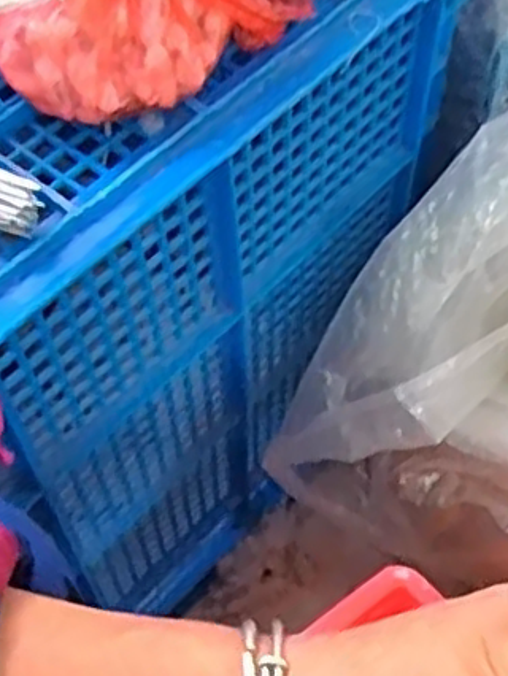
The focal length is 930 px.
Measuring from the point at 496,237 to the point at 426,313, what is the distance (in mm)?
63

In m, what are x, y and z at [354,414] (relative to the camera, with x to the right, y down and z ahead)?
(0.066, 0.051, 0.613)

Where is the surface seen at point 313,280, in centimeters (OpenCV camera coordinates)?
(4.4, -4.2, 70.5)

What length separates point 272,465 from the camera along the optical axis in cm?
70.7

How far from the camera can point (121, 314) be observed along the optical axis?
0.536m

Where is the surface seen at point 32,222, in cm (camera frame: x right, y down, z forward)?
(-11.0, -5.7, 46.9)

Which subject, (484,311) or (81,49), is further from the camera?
(484,311)

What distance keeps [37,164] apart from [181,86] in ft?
0.288

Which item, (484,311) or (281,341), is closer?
(484,311)

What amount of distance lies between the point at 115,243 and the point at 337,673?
0.883 feet

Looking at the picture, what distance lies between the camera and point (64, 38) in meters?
0.473

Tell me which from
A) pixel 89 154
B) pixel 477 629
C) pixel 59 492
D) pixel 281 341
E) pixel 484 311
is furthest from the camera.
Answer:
pixel 281 341

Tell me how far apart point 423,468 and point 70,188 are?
30.4cm

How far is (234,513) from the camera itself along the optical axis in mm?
879

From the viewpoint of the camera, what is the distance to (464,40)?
0.702m

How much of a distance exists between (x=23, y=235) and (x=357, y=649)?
0.946 feet

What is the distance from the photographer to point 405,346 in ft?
2.047

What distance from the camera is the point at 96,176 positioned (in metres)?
0.502

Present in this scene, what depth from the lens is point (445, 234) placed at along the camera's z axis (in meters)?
0.603

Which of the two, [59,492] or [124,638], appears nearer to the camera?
[124,638]

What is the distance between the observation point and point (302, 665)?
0.269 metres

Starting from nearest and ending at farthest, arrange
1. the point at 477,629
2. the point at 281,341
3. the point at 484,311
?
the point at 477,629 → the point at 484,311 → the point at 281,341
